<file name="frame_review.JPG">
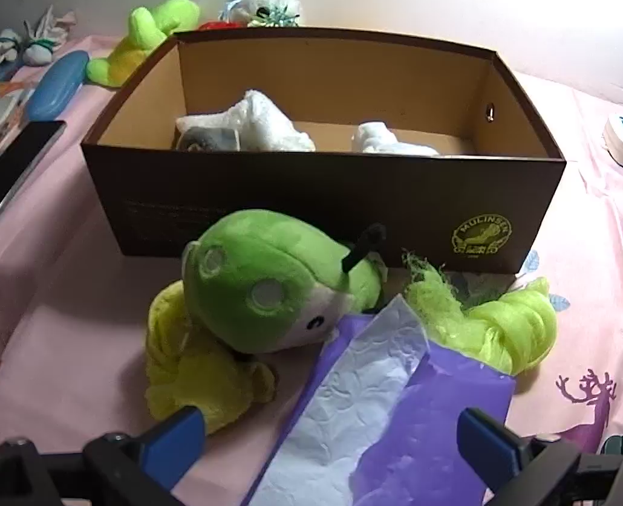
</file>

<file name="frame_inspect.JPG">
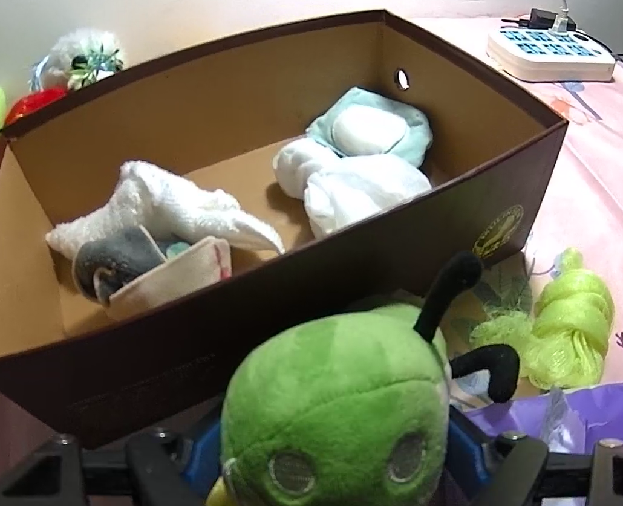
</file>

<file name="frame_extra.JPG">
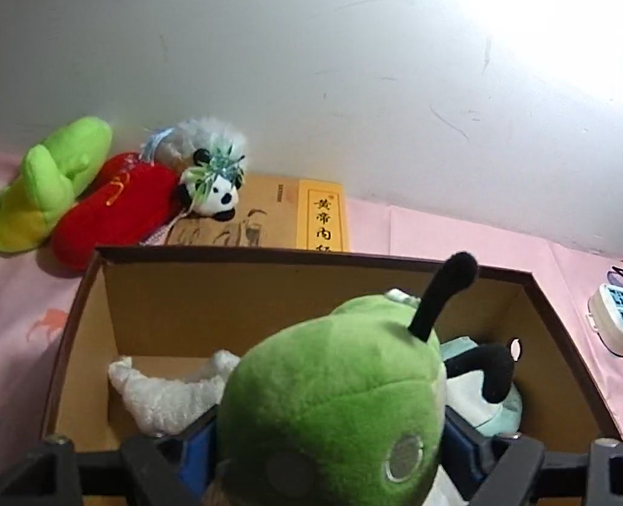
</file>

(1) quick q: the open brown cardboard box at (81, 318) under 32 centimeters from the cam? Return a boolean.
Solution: True
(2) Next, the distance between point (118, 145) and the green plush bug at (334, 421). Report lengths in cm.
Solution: The straight-line distance between point (118, 145) and the green plush bug at (334, 421) is 53.0 centimeters.
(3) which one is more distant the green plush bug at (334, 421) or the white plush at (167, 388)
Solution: Comparing the green plush bug at (334, 421) with the white plush at (167, 388), the object at greater depth is the white plush.
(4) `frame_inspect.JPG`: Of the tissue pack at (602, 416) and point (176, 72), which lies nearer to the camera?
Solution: Checking the tissue pack at (602, 416) against point (176, 72), the one with less depth is the tissue pack at (602, 416).
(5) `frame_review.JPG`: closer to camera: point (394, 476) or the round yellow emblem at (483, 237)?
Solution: For point (394, 476) versus the round yellow emblem at (483, 237), closer to the camera is point (394, 476).
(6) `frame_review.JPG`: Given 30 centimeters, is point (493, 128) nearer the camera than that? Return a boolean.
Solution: False
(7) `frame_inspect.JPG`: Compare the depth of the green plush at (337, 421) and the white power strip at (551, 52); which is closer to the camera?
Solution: Weighing the green plush at (337, 421) against the white power strip at (551, 52) for camera distance, the nearer is the green plush.
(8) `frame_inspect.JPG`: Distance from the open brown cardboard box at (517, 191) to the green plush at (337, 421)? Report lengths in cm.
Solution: The distance from the green plush at (337, 421) to the open brown cardboard box at (517, 191) is 18.9 centimeters.
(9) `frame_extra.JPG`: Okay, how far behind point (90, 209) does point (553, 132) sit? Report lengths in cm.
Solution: The front-to-back separation from point (90, 209) back to point (553, 132) is 10.2 centimeters.
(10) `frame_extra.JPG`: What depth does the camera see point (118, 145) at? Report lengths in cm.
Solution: The depth of point (118, 145) is 53.3 centimeters.
